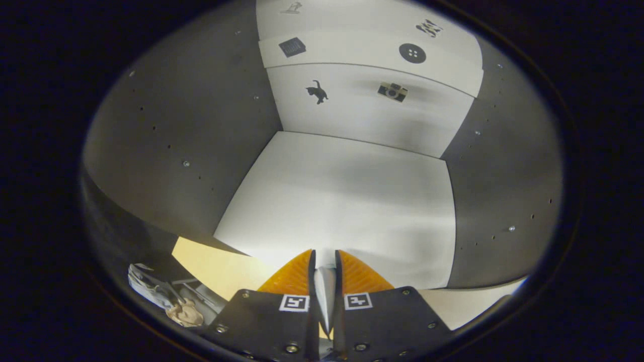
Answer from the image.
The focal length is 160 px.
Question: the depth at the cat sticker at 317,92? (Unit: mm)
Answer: ~235 mm

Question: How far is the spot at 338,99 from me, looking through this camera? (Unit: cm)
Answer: ~23.8 cm

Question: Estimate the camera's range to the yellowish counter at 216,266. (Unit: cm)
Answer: ~42.5 cm

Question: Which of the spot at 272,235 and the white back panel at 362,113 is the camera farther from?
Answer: the white back panel at 362,113

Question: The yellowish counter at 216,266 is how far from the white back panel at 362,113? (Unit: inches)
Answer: ~26.4 in

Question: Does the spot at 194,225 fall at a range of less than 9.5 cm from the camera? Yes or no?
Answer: no

